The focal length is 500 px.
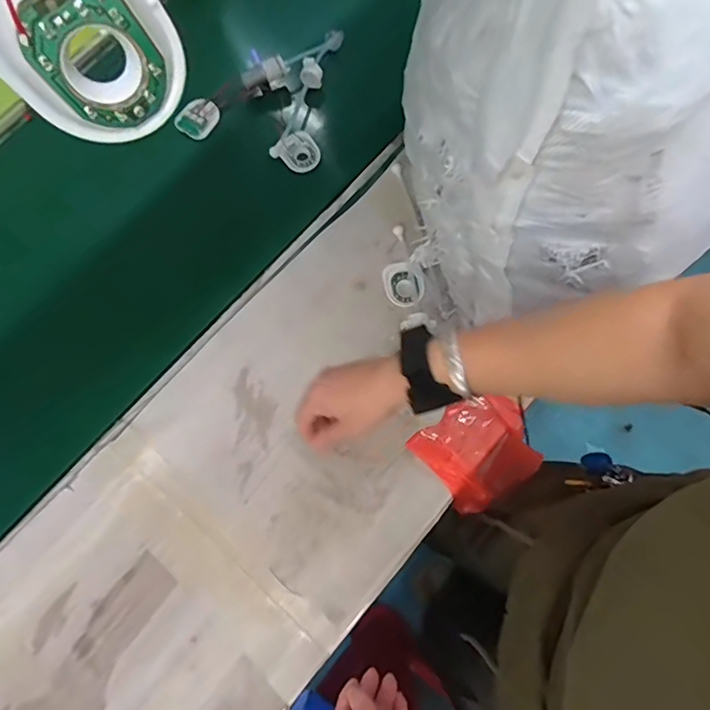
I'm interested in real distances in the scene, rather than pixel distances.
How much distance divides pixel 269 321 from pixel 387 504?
0.257 metres

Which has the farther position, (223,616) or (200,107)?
(200,107)

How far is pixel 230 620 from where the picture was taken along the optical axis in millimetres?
538

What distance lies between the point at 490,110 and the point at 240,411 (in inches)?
16.33

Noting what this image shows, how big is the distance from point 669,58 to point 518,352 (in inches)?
7.71

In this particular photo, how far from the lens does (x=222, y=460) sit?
0.583 m

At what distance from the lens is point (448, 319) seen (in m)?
0.611

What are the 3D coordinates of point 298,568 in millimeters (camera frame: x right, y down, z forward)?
(-62, 234, 553)

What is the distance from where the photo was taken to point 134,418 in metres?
0.578

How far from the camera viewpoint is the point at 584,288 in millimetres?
420

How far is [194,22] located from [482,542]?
2.995ft

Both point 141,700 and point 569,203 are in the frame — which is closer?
point 569,203

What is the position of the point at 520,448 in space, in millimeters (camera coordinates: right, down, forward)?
(230, 130, 702)

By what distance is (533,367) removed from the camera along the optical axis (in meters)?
0.366

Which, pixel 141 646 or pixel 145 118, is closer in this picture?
pixel 145 118

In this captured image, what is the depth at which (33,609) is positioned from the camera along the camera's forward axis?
549 mm

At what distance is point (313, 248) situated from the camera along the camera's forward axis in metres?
0.639

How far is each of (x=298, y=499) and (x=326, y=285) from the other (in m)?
0.259

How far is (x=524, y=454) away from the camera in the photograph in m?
0.700

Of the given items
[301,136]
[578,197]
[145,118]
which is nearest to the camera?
[145,118]

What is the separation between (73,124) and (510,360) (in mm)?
308

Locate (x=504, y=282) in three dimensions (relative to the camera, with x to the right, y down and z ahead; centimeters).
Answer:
(12.9, -6.2, 43.5)

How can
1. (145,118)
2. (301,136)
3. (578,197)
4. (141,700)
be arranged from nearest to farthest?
(145,118) → (578,197) → (141,700) → (301,136)
